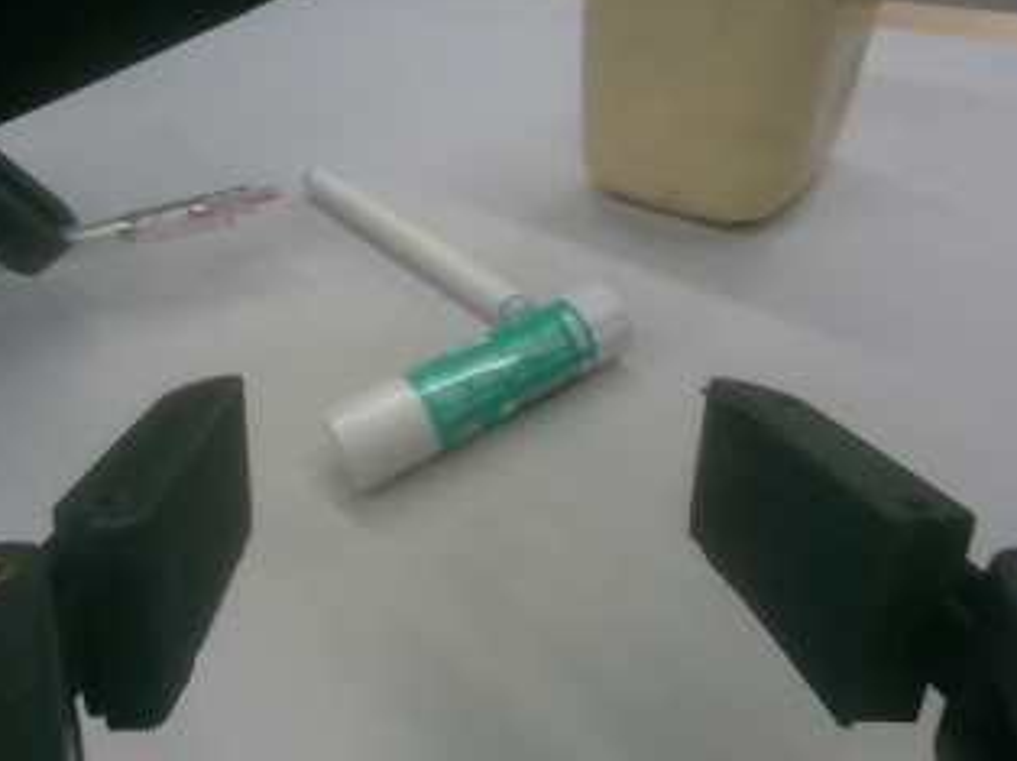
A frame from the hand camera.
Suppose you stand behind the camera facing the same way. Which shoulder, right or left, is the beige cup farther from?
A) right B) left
B
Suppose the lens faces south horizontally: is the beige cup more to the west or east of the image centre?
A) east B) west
B
